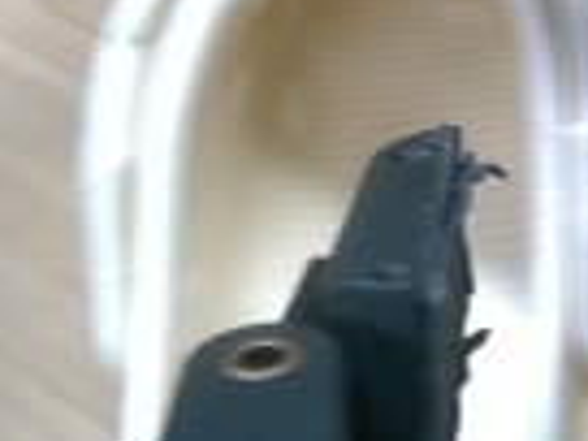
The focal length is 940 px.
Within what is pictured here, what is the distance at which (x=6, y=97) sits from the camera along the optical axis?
320 millimetres

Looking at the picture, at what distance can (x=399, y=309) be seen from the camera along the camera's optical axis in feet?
0.23

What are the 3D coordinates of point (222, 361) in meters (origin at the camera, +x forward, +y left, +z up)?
(0.073, 0.005, -0.010)

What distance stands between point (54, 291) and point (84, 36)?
0.09m

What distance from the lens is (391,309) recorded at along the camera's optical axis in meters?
0.07

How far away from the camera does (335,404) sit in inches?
2.63

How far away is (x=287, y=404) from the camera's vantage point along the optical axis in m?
0.07

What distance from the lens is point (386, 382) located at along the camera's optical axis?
74 millimetres

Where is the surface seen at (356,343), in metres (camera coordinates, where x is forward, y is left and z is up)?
(0.074, -0.005, -0.009)

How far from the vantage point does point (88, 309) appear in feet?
0.87

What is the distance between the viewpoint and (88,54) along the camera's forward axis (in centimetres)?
31.6

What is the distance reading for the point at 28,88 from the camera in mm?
319

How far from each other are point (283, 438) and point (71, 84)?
262 mm

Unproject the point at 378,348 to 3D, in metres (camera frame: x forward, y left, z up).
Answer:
(0.073, -0.007, -0.010)
